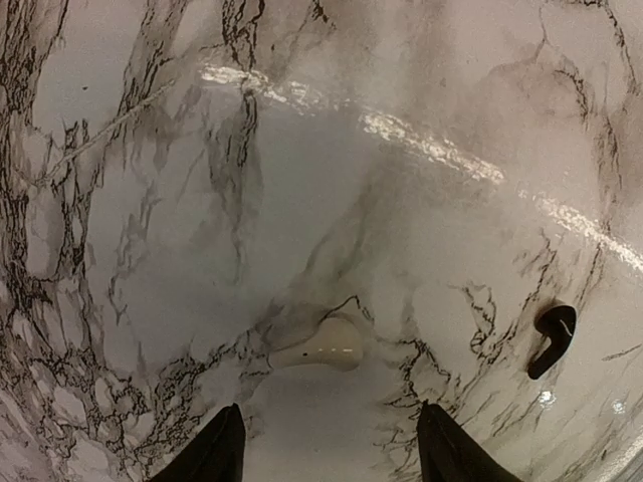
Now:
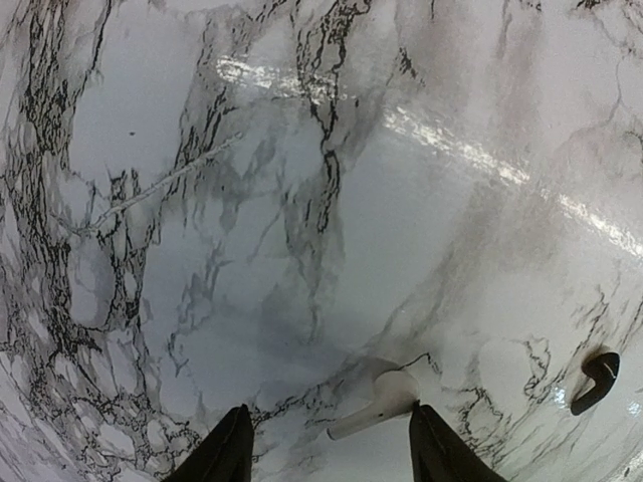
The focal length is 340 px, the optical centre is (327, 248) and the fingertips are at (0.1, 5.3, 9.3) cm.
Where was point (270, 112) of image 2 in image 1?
[198, 61]
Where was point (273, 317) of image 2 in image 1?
[201, 255]
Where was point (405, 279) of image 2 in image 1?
[324, 213]
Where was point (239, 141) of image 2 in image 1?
[171, 87]
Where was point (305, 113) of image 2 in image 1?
[228, 59]
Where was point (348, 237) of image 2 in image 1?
[266, 170]
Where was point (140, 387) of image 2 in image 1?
[86, 340]
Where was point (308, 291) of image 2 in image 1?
[231, 226]
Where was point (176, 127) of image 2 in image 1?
[121, 79]
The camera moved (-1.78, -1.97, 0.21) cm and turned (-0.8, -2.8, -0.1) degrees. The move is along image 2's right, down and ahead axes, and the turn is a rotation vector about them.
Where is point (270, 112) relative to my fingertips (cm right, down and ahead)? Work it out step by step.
In image 1: (198, 61)
Lens distortion: too large to triangulate
Depth ~ 7.9 cm
Right of the camera ~ -1.4 cm
Down from the camera ~ -3.4 cm
Offset = (right, down, depth) - fingertips = (-1.4, -3.4, 7.9) - (0.1, 5.3, 9.3) = (-1.5, -8.7, -1.4) cm
Between the fingers? no
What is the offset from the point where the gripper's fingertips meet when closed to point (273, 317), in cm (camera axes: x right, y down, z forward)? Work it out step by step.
In image 1: (201, 255)
Lens distortion: small
Without the rotation = (201, 255) rotated by (0.8, 2.8, 0.1) degrees = (220, 250)
Disparity in y = 250 - 317 = -67 px
Pixels from centre = 250 - 248 = 2 px
Depth = (focal length * move down - pixels from centre * move ahead) / disparity = (340 * (-1.97) - 2 * 0.21) / (-67) = (-669.8 - 0.42) / (-67) = -670.22 / (-67) = 10.0 cm
Right of the camera = (x - centre x) * depth / focal length = (273 - 327) * 10.0 / 340 = -1.6 cm
Down from the camera = (y - centre y) * depth / focal length = (317 - 248) * 10.0 / 340 = 2.0 cm
Offset = (right, down, depth) - fingertips = (-1.6, 2.0, 10.0) - (0.1, 5.3, 9.3) = (-1.7, -3.3, 0.7) cm
Between the fingers? no
